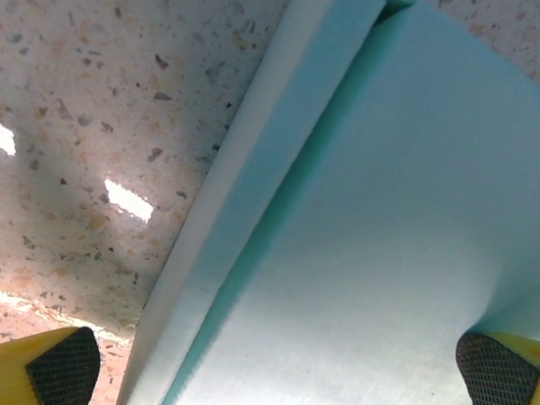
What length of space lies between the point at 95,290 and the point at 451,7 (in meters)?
0.119

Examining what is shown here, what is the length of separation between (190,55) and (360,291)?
6.3cm

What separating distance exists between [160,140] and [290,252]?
44 mm

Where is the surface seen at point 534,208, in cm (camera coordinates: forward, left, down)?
(7.9, -5.6, 0.1)

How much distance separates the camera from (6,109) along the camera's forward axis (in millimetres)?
83

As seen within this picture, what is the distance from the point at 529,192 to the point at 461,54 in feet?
0.114

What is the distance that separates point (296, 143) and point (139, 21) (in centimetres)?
4.6

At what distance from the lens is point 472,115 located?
66 millimetres

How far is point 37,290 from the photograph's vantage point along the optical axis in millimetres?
107

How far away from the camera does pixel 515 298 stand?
9.0 centimetres

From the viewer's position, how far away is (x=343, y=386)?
93 millimetres

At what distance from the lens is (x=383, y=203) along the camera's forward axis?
72 millimetres

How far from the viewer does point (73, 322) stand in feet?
0.377

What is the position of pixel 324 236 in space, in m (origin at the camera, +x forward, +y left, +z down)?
(0.073, -0.011, 0.007)

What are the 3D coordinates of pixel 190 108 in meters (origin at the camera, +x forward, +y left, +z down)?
(0.090, 0.019, -0.022)

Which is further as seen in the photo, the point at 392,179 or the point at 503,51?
the point at 503,51

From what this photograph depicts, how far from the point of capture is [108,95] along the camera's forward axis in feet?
0.279

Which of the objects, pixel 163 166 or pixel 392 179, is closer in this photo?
pixel 392 179

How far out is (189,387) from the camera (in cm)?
8.3

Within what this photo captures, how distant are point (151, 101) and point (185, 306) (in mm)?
47
